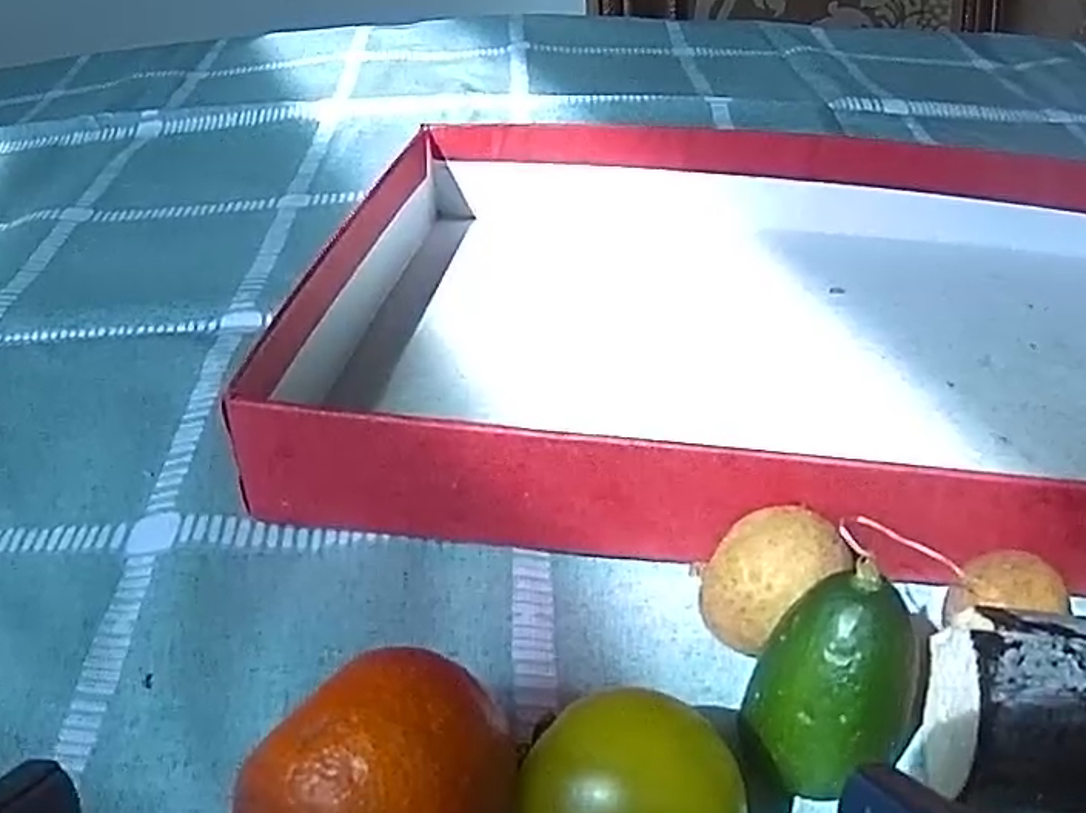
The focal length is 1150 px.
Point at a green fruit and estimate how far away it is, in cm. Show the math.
Position in the image: (632, 798)
Edge pixels: (518, 793), (744, 793)
Size in pixels = 744 - 518 = 226 px
Actual size: about 3.5 cm
Depth = focal length * actual size / size in pixels = 1150 * 3.5 / 226 = 17.8 cm
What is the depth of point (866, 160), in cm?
36.3
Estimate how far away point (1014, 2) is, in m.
0.972
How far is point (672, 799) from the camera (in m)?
0.166
